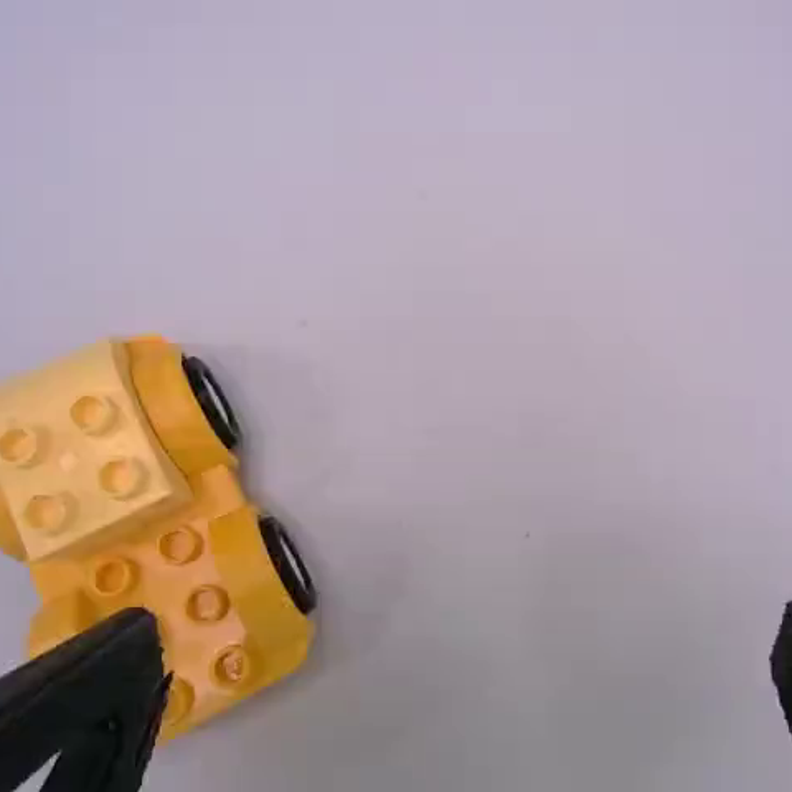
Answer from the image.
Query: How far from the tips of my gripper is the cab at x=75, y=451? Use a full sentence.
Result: The straight-line distance between the gripper tips and the cab at x=75, y=451 is 104mm.
